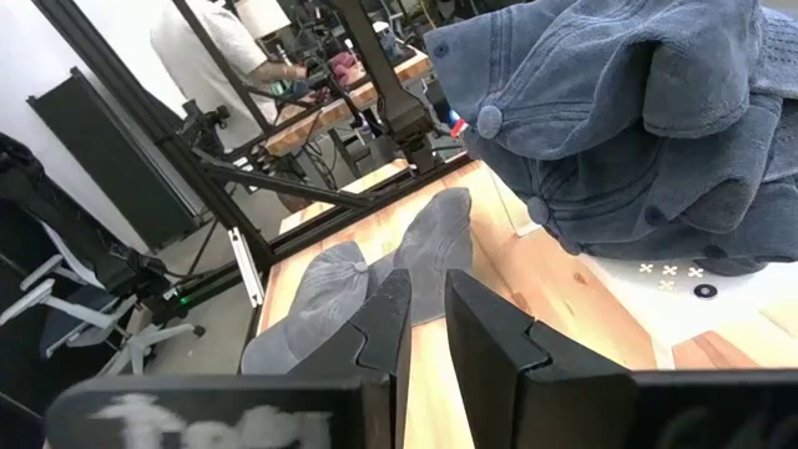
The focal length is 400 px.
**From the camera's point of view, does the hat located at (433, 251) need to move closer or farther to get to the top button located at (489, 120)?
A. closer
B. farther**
A

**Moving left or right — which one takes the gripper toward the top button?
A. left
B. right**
B

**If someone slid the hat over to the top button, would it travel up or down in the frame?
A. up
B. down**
A

